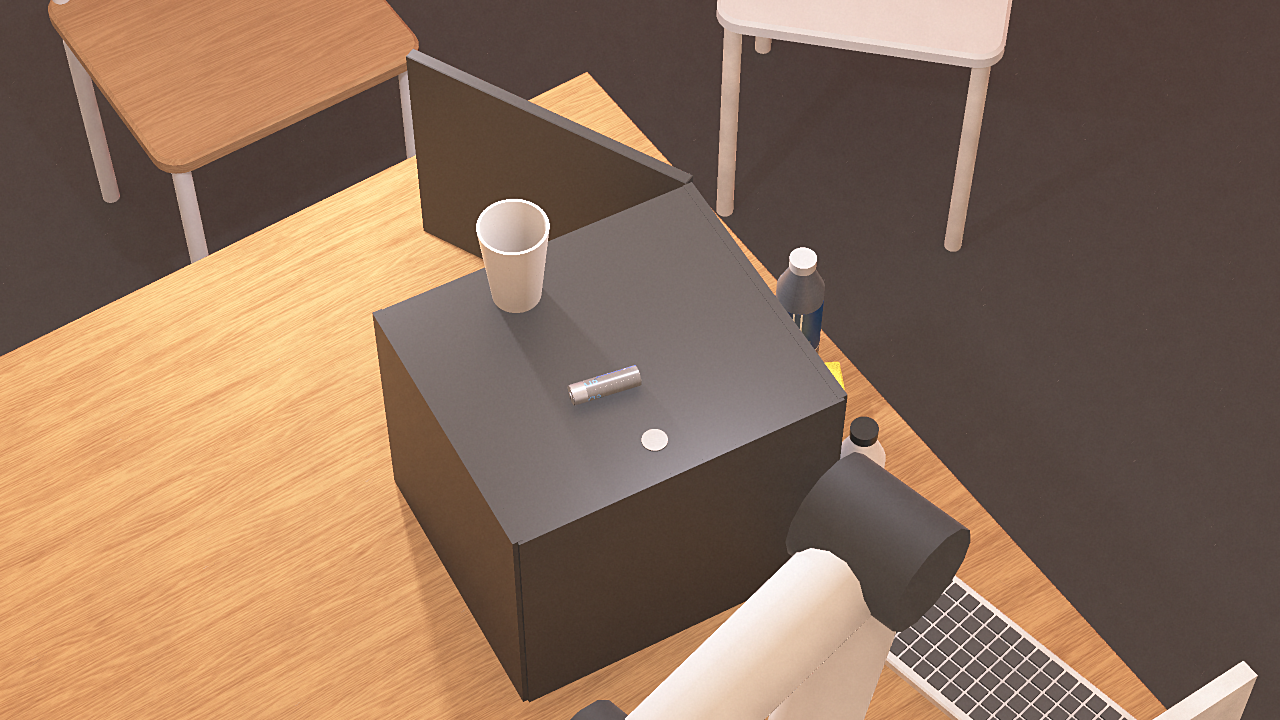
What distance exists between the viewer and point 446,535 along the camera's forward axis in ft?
8.57

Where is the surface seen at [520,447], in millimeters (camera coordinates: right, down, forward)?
(-115, 85, 2416)

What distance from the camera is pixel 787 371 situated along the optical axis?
8.113ft

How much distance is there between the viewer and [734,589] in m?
2.63

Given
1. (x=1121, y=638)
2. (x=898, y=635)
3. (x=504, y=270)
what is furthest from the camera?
(x=1121, y=638)

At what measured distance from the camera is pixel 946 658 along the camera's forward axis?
2.60 meters

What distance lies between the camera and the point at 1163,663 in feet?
11.92

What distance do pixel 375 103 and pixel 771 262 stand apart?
755 mm

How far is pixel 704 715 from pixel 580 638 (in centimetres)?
51.9

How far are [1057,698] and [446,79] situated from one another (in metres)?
0.93

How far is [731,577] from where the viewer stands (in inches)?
102.62

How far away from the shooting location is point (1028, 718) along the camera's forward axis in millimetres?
2559

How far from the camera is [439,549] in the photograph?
8.773 feet

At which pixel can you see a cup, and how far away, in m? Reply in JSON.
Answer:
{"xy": [514, 252], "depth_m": 2.518}

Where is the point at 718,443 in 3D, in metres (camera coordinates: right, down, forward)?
(0.076, 0.081, 2.420)

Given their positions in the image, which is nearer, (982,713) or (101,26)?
(982,713)

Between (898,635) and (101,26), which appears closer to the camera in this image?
(898,635)

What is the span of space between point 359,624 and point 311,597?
63mm
